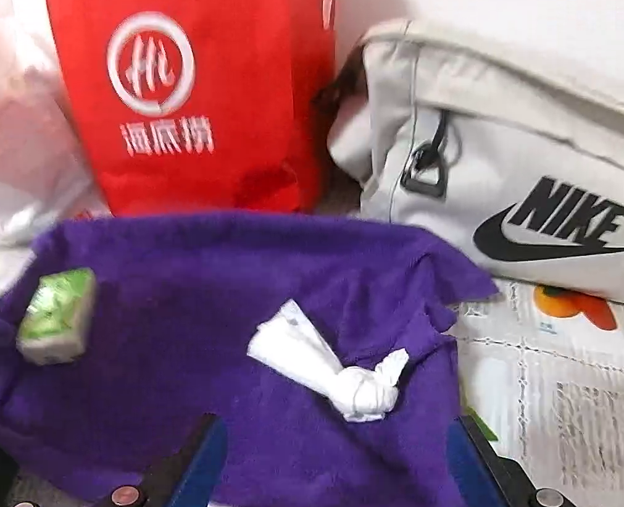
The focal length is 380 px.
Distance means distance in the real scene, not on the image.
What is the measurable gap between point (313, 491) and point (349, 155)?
23.7 centimetres

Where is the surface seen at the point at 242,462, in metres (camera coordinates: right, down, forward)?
(-0.038, 0.105, 0.171)

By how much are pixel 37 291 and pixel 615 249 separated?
0.464m

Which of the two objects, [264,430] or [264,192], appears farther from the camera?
[264,192]

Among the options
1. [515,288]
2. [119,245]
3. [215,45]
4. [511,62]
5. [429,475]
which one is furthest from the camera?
[119,245]

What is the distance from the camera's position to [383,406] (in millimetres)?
178

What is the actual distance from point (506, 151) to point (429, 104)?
0.199 feet

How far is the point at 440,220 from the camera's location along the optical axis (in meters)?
0.262

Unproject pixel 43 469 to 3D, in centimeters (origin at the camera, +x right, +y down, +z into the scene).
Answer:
(-15.7, 11.1, 14.9)

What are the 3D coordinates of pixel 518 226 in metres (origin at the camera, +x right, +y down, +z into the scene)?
(0.142, -0.024, 0.238)

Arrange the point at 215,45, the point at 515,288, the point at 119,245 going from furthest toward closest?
the point at 119,245 → the point at 515,288 → the point at 215,45

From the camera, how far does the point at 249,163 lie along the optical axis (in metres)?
0.291

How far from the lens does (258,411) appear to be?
0.636 ft

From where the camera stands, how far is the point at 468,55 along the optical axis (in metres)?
0.212

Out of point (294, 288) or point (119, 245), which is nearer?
point (294, 288)

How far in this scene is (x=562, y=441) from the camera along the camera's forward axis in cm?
17.3

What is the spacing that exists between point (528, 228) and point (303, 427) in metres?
0.198

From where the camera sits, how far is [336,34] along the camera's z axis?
1.063ft

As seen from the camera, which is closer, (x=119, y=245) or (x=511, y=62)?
(x=511, y=62)

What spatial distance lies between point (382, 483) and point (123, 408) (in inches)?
6.32

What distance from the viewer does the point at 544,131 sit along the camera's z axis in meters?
0.210

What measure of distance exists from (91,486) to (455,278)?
0.262 meters

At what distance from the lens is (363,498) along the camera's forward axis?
5.57 inches
